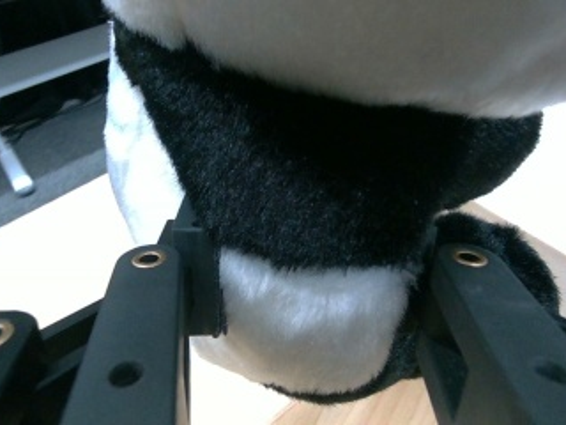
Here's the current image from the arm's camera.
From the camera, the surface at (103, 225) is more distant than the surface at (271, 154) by 312 millimeters.
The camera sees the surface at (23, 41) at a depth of 1808 millimeters.
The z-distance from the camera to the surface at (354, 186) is 69 millimeters.
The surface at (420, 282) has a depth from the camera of 80 millimeters.
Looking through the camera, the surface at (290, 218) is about 70 millimeters away.
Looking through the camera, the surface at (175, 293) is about 65 millimeters away.
